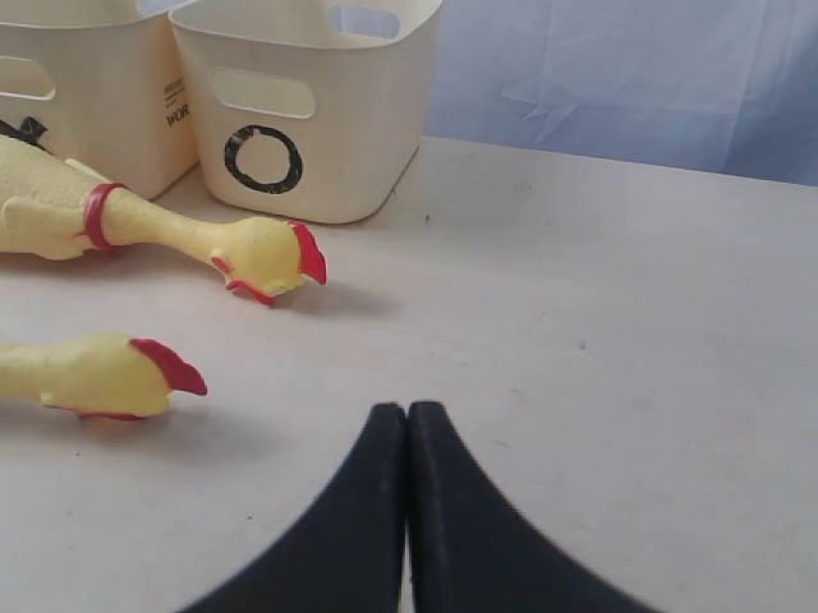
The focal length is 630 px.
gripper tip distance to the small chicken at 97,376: 9 in
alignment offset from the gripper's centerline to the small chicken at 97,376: 6 in left, 3 in down
